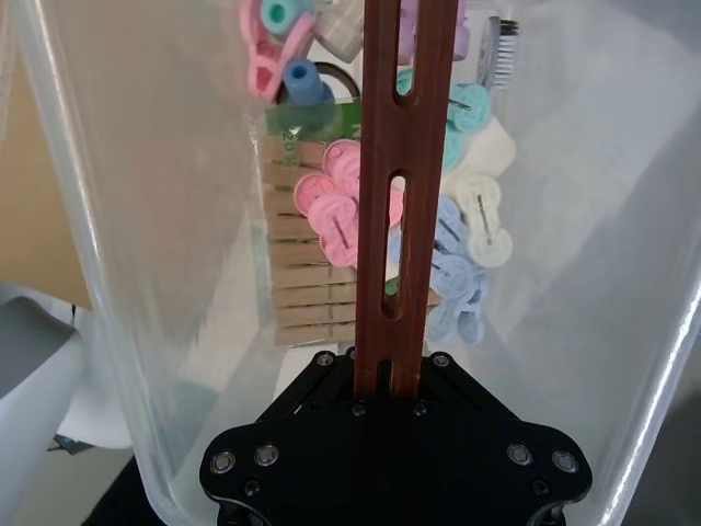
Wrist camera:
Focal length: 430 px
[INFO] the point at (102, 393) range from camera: 0.673 m
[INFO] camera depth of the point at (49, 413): 0.548 m
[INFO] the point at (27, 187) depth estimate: 0.418 m
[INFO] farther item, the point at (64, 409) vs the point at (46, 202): the point at (64, 409)
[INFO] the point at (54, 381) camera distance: 0.516 m
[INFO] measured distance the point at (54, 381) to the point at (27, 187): 0.242 m
